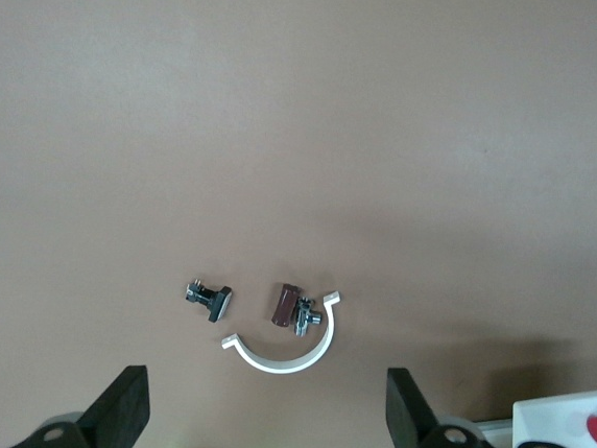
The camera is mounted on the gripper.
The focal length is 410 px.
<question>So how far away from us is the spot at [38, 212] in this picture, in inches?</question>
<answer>23.2 inches</answer>
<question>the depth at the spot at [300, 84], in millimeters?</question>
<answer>571 millimeters</answer>
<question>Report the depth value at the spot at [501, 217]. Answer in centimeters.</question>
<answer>62.3 centimeters</answer>
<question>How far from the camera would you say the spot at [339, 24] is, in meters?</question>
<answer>0.558 meters</answer>
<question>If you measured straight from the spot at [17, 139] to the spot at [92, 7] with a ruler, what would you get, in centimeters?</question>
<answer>21.1 centimeters</answer>
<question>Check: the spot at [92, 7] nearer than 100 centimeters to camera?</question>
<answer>yes</answer>
